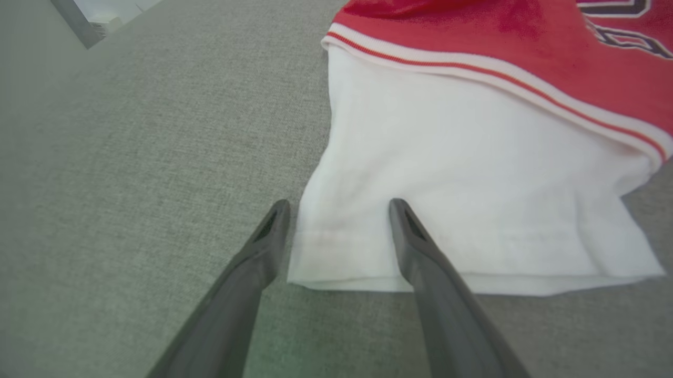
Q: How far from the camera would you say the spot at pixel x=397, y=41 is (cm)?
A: roughly 13.6cm
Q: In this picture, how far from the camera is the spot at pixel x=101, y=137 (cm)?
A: roughly 13.0cm
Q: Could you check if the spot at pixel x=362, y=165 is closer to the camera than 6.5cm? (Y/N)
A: N
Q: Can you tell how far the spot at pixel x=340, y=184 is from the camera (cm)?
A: roughly 10.5cm
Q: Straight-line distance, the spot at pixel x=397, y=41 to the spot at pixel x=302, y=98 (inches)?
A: roughly 2.4in
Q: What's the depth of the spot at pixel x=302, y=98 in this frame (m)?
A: roughly 0.129m
